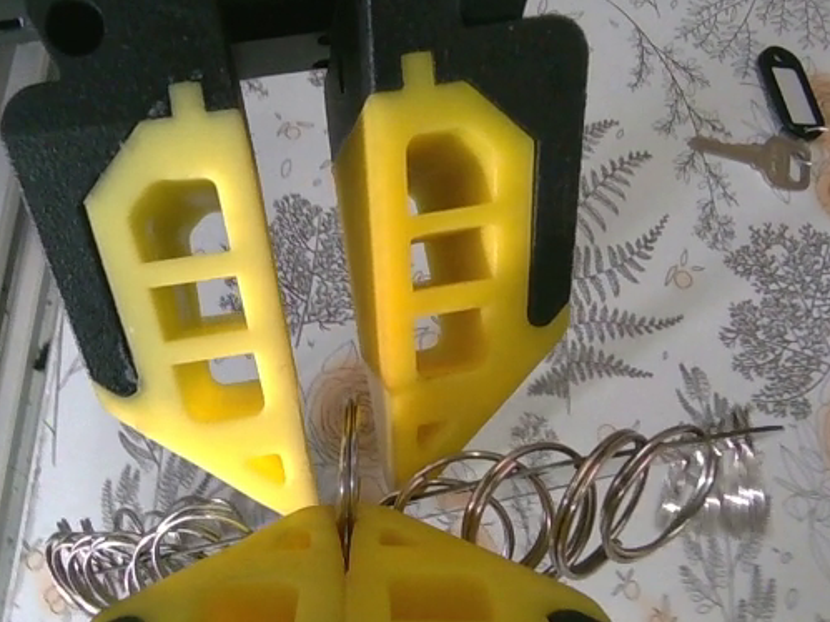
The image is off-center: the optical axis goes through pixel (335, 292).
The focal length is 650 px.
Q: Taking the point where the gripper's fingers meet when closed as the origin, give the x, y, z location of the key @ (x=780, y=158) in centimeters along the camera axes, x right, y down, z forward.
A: (19.3, -9.4, 18.7)
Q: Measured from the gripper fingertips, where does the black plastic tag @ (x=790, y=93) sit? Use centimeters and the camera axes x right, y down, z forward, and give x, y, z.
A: (20.2, -12.4, 19.4)
